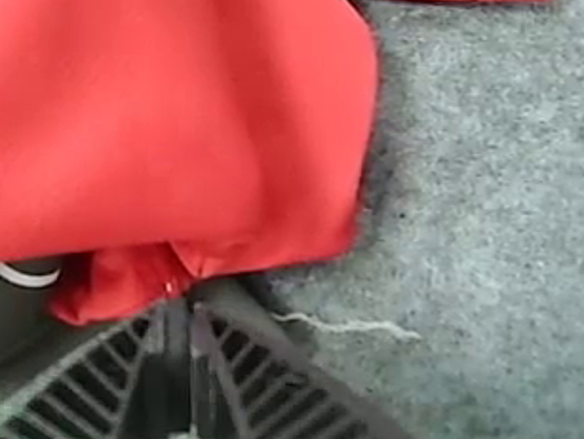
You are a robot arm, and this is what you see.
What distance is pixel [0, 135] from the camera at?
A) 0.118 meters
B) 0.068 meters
A) 0.118 meters
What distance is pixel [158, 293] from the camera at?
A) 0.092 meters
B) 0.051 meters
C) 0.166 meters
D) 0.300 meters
C) 0.166 meters
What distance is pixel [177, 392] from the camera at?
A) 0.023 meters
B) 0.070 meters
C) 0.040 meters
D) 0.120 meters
D) 0.120 meters
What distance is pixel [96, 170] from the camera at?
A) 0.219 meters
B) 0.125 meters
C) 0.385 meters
B) 0.125 meters
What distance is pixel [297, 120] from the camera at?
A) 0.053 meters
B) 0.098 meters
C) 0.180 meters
C) 0.180 meters
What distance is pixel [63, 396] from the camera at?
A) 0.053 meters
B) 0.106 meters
B) 0.106 meters
